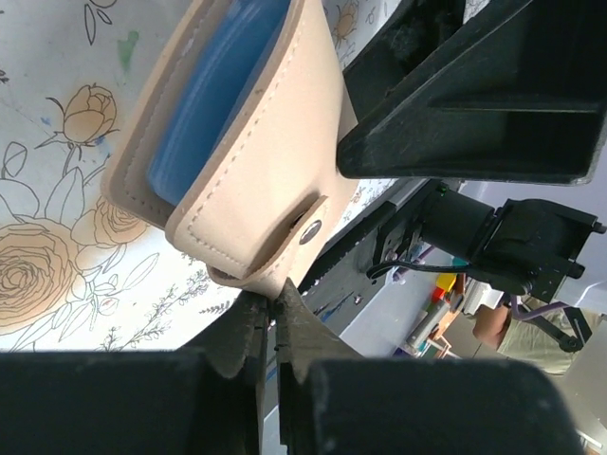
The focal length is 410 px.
In the comparison between point (x=107, y=73) and point (x=403, y=75), the closer to the camera is point (x=107, y=73).
Ranking point (x=305, y=160) and point (x=94, y=298) by depth, the farther comes out as point (x=94, y=298).
The depth of point (x=516, y=49) is 13 centimeters.
Point (x=516, y=108) is at a depth of 13 centimeters.
The scene depth at point (x=569, y=18) is 13 centimeters.
The real-world distance between point (x=569, y=18) and point (x=94, y=298) is approximately 19 centimeters.
